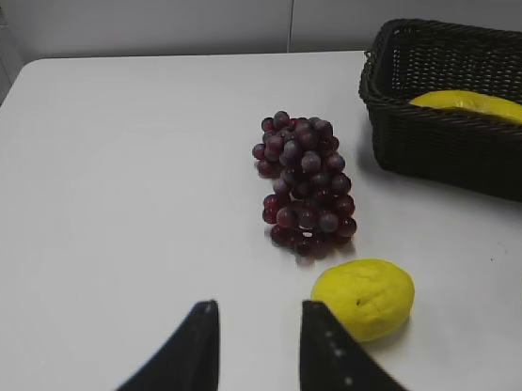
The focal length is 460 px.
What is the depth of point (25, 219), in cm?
45.1
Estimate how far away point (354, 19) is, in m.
0.64
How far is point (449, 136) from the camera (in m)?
0.41
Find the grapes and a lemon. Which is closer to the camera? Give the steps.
Grapes: at (306, 193), depth ≈ 40.0 cm
Lemon: at (364, 298), depth ≈ 31.7 cm
Compare the depths: 31.7 < 40.0
Closer to the camera: lemon
